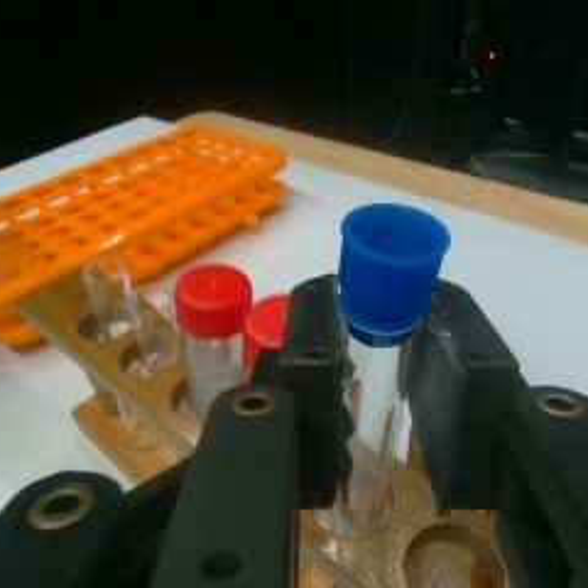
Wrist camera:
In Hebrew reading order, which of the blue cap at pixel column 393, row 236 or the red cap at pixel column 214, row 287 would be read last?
the red cap

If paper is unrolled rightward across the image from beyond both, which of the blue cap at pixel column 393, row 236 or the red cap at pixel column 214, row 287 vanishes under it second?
the blue cap

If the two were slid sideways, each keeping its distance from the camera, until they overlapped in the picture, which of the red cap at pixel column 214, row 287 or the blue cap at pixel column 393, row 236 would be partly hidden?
the red cap

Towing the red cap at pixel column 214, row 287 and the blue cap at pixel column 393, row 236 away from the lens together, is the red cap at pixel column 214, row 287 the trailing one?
no

